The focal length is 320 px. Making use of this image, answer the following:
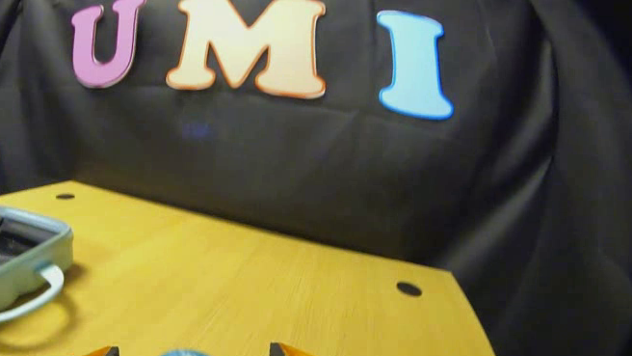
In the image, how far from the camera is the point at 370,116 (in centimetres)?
70.5

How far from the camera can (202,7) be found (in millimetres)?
658

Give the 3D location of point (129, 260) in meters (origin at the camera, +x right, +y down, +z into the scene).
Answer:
(-0.305, 0.157, 0.428)

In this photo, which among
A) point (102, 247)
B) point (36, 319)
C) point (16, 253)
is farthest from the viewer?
point (102, 247)

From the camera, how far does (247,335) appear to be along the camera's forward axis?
1.108 feet

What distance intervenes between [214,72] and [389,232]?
23.70 inches

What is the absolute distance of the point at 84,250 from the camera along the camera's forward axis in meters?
0.41

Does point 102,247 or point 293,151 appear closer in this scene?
point 102,247

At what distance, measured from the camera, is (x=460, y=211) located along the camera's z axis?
0.74 meters

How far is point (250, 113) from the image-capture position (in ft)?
2.30

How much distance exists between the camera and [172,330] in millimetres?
303

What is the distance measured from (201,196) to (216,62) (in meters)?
0.39

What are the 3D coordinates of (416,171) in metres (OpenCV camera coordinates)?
(0.246, -0.024, 0.719)

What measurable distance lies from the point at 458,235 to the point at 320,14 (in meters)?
0.69

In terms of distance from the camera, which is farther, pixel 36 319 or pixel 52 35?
pixel 52 35

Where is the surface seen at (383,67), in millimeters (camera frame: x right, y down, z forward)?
(185, -297, 699)

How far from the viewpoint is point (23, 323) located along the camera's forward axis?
0.652 feet

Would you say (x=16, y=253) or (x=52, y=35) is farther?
(x=52, y=35)

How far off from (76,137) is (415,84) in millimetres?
947

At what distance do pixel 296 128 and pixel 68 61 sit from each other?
2.374 ft

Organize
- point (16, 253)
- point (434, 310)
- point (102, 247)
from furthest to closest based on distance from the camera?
point (434, 310) > point (102, 247) > point (16, 253)

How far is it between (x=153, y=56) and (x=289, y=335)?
0.77 meters

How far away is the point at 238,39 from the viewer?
0.68 meters
